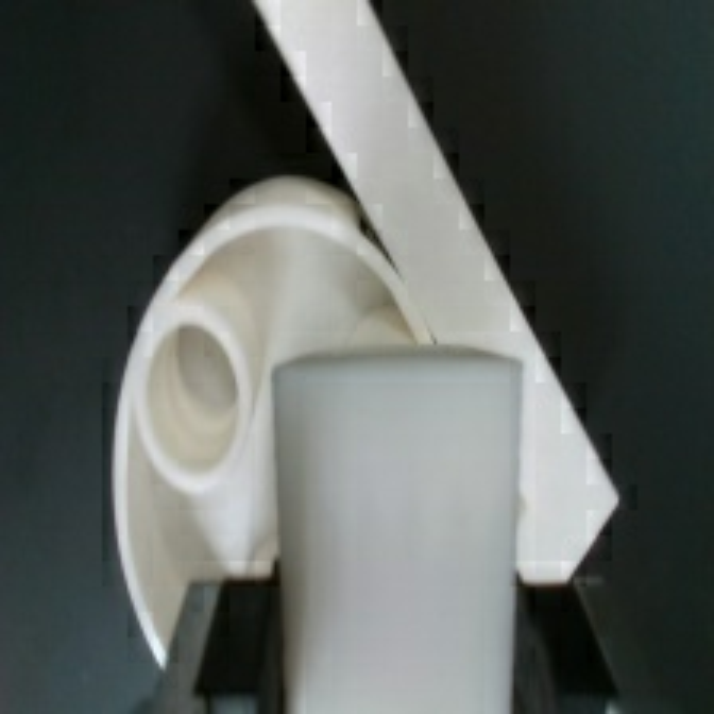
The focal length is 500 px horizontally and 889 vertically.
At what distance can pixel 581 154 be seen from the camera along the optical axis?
163mm

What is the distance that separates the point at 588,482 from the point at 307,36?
0.353ft

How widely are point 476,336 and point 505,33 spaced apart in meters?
0.057

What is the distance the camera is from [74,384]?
0.570 ft

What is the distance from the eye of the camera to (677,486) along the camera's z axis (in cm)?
18.4

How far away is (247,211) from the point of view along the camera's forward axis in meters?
0.135

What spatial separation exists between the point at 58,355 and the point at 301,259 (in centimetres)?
8.7

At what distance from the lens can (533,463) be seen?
0.149m

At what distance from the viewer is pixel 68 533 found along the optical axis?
183mm

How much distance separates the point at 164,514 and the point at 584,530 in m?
0.132

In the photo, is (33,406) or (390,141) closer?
(390,141)

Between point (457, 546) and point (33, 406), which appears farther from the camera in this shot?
point (33, 406)

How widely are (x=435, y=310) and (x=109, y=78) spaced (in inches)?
4.26

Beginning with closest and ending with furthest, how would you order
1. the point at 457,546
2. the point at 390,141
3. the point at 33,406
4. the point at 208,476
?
the point at 457,546, the point at 390,141, the point at 208,476, the point at 33,406

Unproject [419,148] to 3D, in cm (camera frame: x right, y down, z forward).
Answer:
(1.5, -3.0, 13.2)

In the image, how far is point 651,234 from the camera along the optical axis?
0.552 feet

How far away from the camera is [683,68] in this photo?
159 mm

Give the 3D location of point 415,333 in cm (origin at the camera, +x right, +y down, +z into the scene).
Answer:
(1.5, -0.3, 14.1)

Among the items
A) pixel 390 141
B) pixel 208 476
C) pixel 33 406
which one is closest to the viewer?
pixel 390 141

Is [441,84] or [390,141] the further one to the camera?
[441,84]

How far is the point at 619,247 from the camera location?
169 mm

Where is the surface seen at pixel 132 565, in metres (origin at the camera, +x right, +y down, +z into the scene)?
(-0.069, 0.036, 0.152)

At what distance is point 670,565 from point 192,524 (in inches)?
6.88
